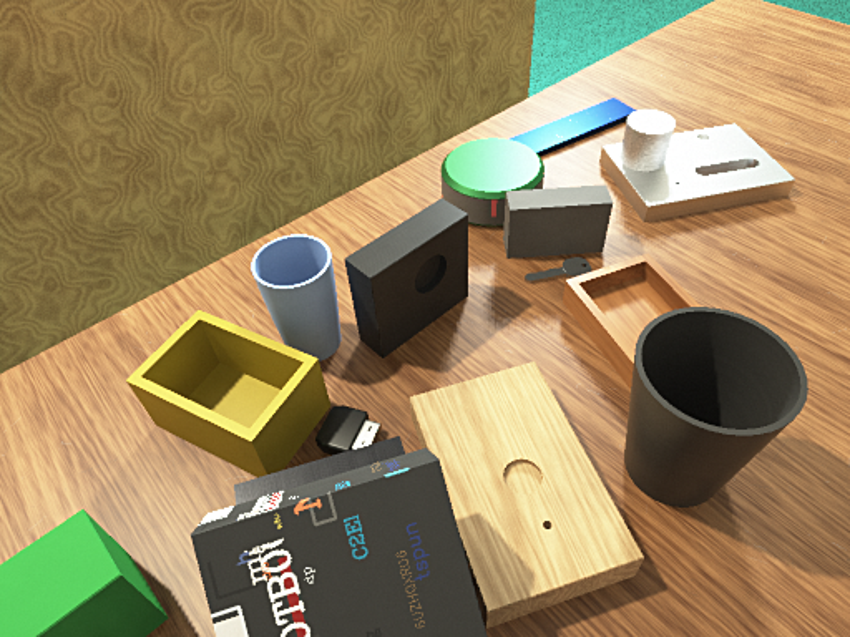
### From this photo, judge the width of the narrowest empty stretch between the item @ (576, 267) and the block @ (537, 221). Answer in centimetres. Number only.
0.8

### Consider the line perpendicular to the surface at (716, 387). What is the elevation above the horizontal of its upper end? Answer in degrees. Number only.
7

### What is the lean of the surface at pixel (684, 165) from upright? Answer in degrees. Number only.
90

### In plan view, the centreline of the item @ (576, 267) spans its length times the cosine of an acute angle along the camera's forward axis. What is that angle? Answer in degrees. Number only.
80

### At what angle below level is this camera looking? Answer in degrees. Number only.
47

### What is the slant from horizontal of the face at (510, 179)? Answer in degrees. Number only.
1

